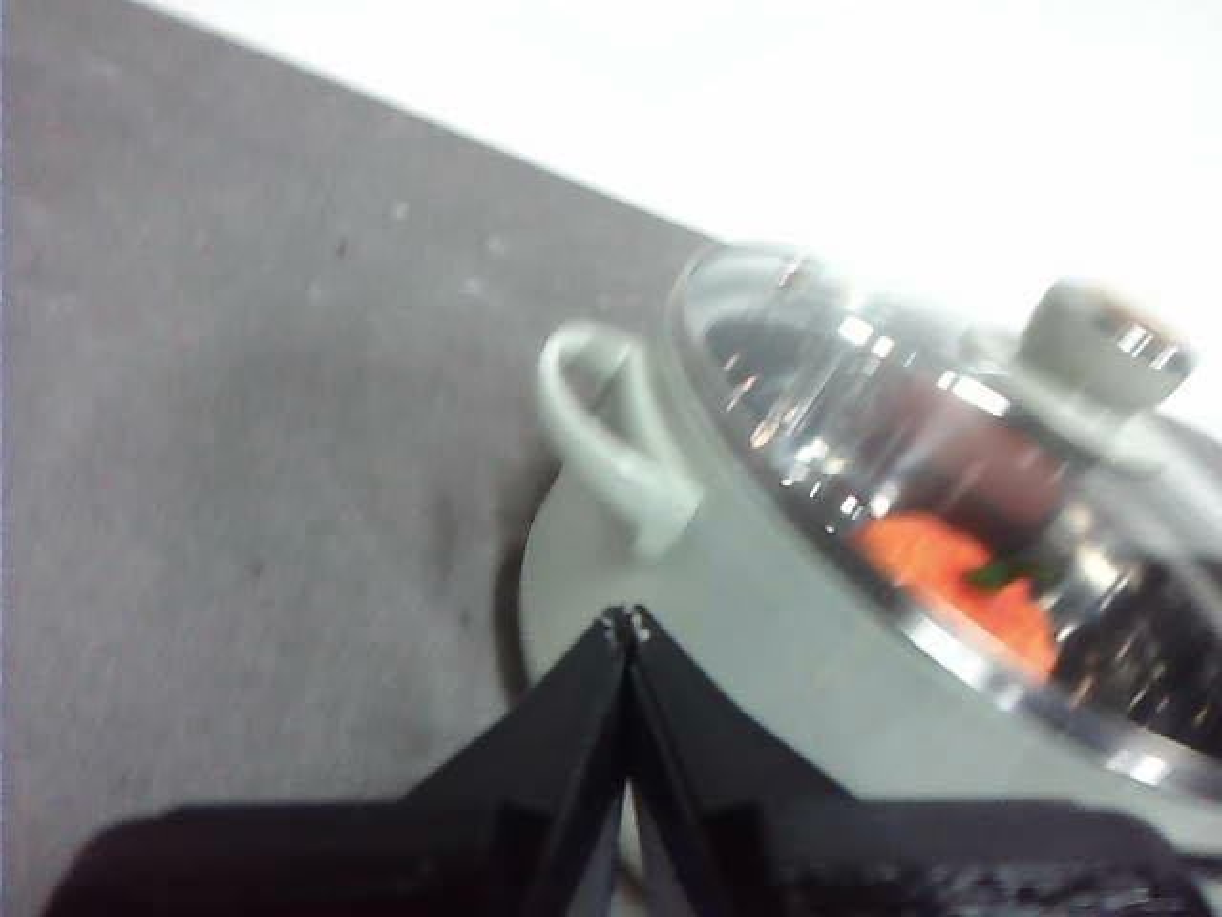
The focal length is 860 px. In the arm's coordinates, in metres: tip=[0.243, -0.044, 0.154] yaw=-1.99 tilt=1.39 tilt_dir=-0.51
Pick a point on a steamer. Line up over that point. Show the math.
Steamer: pixel (766, 612)
Going straight down, the gripper lands: below the picture
Error right in the picture ≈ 0.052 m
Error up in the picture ≈ 0.062 m
Picture right, in the arm's axes = (cos(yaw), sin(yaw)) = (cos(-1.99), sin(-1.99)) = (-0.407, -0.913)
Picture up, in the arm's axes = (-sin(yaw), cos(yaw)) = (0.913, -0.407)
Move = error right × picture right + error up × picture up = 0.052 × (-0.407, -0.913) + 0.062 × (0.913, -0.407) = (0.035, -0.073) m
Target = tip + move = (0.243, -0.044) + (0.035, -0.073) = (0.278, -0.117) m
Distance to move = √(0.035² + (-0.073)²) = 0.081 m
Lined up to begin with (within 0.02 m)? 0.081 ≥ 0.02, so no
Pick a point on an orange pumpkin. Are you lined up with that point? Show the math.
Orange pumpkin: pixel (944, 574)
Going straight down, the gripper lands: below the picture
Error right in the picture ≈ 0.139 m
Error up in the picture ≈ 0.131 m
Picture right, in the arm's axes = (cos(yaw), sin(yaw)) = (cos(-1.99), sin(-1.99)) = (-0.407, -0.913)
Picture up, in the arm's axes = (-sin(yaw), cos(yaw)) = (0.913, -0.407)
Move = error right × picture right + error up × picture up = 0.139 × (-0.407, -0.913) + 0.131 × (0.913, -0.407) = (0.063, -0.180) m
Target = tip + move = (0.243, -0.044) + (0.063, -0.180) = (0.306, -0.224) m
Distance to move = √(0.063² + (-0.180)²) = 0.191 m
Lined up (within 0.02 m)? 0.191 ≥ 0.02, so no
